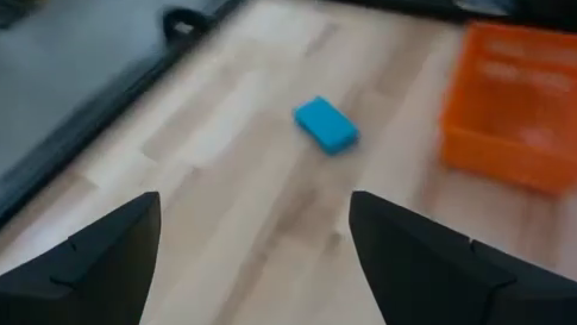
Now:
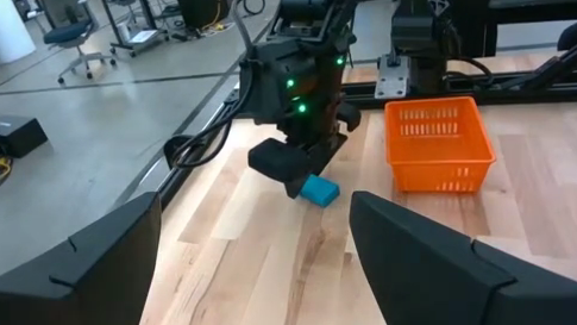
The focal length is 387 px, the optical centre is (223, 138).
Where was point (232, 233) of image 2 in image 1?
[202, 160]
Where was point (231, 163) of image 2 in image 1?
[235, 59]
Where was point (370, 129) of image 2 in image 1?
[434, 52]
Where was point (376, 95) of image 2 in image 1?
[460, 2]
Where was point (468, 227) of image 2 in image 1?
[522, 244]
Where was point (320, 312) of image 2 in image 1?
[270, 308]
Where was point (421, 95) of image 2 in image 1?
[534, 19]
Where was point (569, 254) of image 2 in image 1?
out of view
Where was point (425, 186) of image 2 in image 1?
[482, 167]
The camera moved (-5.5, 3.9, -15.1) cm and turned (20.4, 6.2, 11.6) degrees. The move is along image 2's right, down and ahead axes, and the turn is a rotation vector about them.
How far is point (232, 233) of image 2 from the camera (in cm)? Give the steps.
In image 1: (202, 160)
Lens distortion: small
Corrected for the turn = (202, 160) rotated by (-20.4, -6.2, -11.6) degrees = (176, 317)
Disparity in y = 317 - 233 = 84 px
Pixels from centre = 317 - 138 = 179 px
Depth = (focal length × move down - pixels from centre × move ahead) / disparity = (387 × 3.9 - 179 × (-15.1)) / 84 = (1509.3 - (-2702.9)) / 84 = 4212.2 / 84 = 50.1 cm
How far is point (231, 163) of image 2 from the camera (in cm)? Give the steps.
In image 1: (235, 59)
Lens distortion: small
Corrected for the turn = (235, 59) rotated by (-20.4, -6.2, -11.6) degrees = (191, 201)
Disparity in x = 191 - 231 = -40 px
Pixels from centre = 191 - 223 = -32 px
Depth = (focal length × move right - pixels from centre × move ahead) / disparity = (387 × (-5.5) - (-32) × (-15.1)) / (-40) = (-2128.5 - 483.2) / (-40) = -2611.7 / (-40) = 65.3 cm
